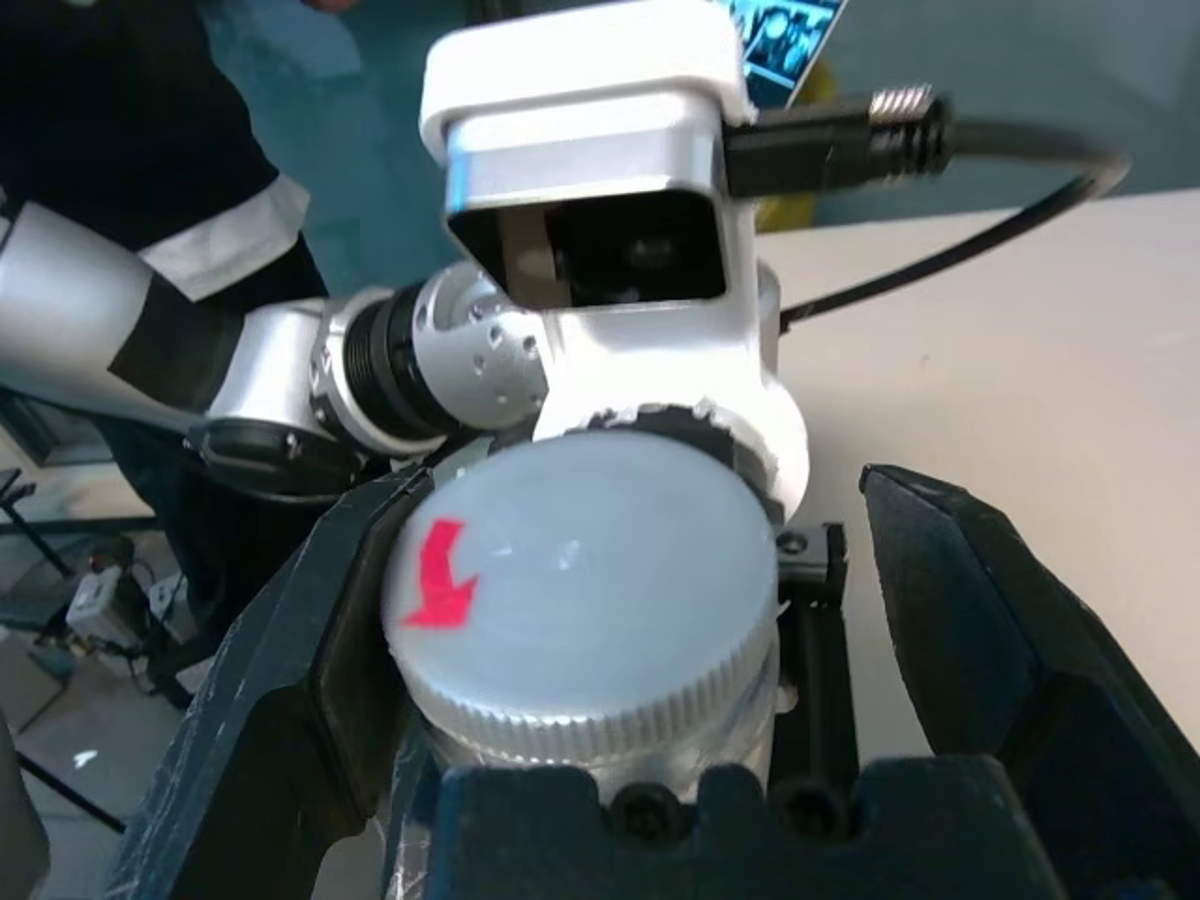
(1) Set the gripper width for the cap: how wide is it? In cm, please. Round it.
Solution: 5
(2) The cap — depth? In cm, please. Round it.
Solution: 9
